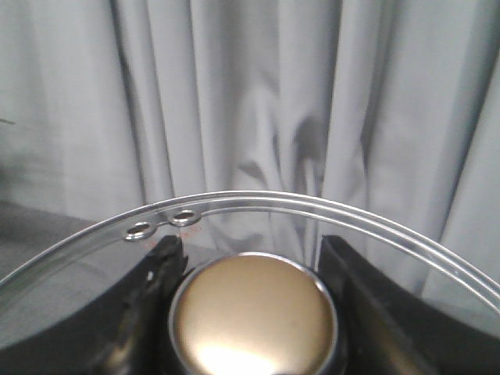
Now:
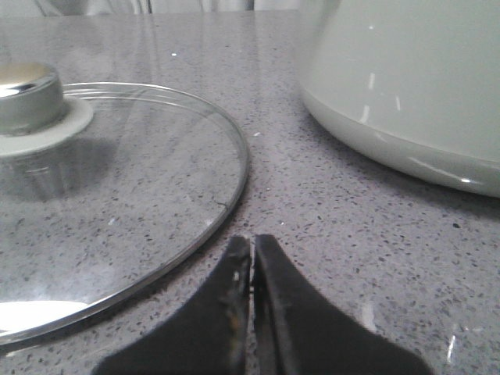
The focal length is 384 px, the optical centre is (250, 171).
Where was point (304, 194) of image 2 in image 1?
out of view
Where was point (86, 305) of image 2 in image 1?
out of view
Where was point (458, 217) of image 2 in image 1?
out of view
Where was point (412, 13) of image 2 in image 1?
out of view
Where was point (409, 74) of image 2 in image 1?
out of view
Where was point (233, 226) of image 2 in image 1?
out of view
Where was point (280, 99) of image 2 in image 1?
out of view
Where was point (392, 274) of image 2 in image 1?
out of view
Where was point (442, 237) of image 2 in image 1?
out of view
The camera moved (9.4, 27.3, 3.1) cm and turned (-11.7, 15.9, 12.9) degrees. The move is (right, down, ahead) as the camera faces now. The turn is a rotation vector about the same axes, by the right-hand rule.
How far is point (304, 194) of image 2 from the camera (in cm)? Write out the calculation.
Match in image 1: out of view, so can't triangulate
Estimated depth ~ 22.2 cm
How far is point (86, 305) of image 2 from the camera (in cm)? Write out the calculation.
Match in image 1: out of view, so can't triangulate
Estimated depth ~ 16.1 cm
